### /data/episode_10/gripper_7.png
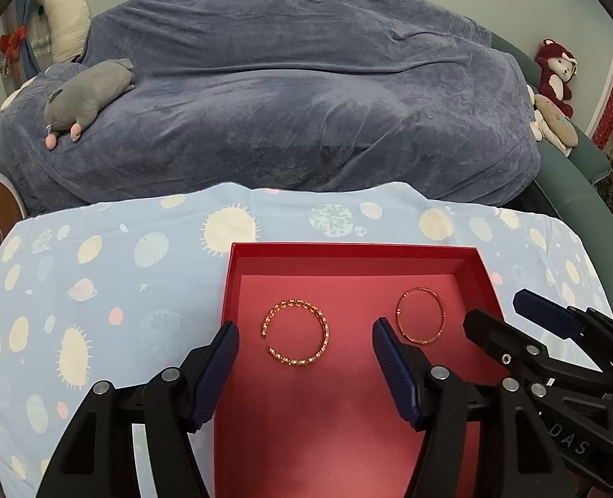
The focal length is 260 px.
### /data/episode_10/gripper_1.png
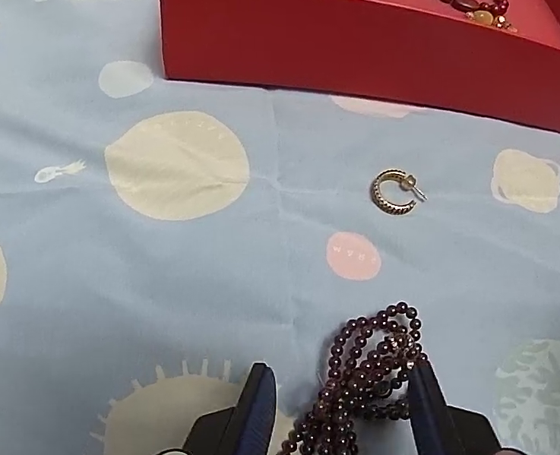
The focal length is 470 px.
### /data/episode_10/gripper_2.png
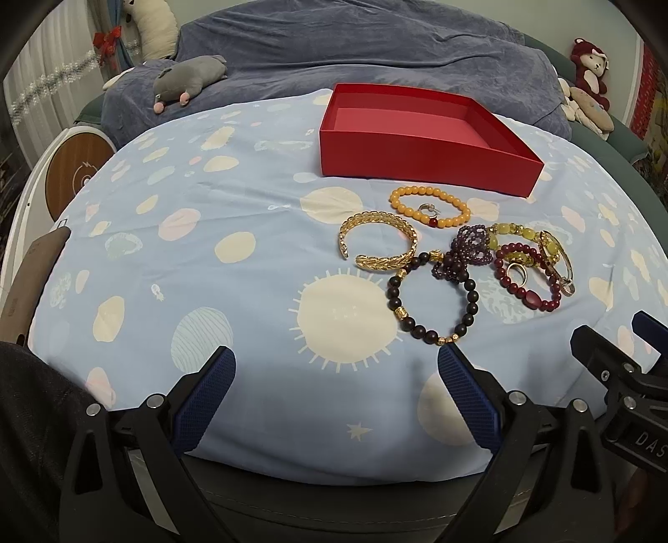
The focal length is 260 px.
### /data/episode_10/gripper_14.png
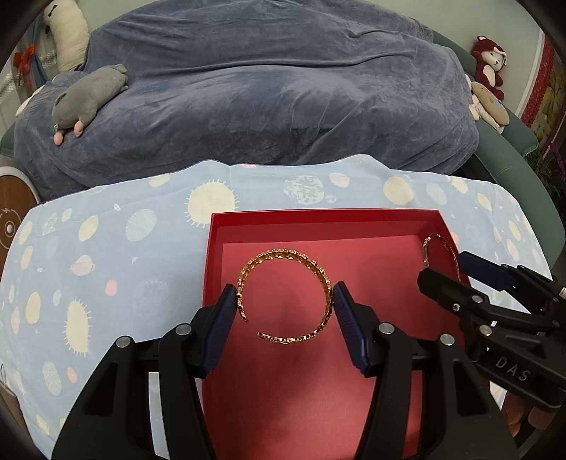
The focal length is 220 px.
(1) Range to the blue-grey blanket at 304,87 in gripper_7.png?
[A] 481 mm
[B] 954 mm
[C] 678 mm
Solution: C
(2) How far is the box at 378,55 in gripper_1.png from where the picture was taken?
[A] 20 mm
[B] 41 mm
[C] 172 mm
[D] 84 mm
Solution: C
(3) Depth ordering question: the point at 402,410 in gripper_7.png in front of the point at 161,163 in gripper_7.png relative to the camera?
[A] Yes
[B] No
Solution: A
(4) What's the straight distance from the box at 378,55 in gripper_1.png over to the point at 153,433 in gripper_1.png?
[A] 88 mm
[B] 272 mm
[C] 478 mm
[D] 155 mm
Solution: D
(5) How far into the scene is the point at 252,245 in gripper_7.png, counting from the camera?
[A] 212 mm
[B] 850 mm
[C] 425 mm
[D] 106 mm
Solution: A
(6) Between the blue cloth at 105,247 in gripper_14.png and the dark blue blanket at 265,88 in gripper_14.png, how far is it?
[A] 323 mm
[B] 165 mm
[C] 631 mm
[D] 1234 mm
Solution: C
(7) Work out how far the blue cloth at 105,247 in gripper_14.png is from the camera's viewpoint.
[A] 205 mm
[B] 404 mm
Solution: A
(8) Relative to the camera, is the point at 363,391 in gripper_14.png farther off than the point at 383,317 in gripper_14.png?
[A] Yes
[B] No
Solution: B
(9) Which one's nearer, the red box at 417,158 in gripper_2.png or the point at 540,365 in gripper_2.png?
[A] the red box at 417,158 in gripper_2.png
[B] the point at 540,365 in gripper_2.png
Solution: B
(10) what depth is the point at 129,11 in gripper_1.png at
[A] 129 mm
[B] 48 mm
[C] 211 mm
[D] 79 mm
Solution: C
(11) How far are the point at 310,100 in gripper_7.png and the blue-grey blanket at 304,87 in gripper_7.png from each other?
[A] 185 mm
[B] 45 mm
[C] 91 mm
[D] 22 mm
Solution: C
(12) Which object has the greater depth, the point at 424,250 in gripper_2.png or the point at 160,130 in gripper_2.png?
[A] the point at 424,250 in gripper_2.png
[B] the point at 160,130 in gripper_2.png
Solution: B
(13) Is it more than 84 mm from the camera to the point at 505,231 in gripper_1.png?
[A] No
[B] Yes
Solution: B
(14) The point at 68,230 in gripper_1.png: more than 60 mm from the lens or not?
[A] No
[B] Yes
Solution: B
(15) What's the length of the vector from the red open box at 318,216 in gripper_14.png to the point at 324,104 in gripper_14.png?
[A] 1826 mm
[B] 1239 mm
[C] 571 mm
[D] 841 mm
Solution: C
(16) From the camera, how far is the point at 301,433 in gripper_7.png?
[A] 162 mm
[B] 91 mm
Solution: A
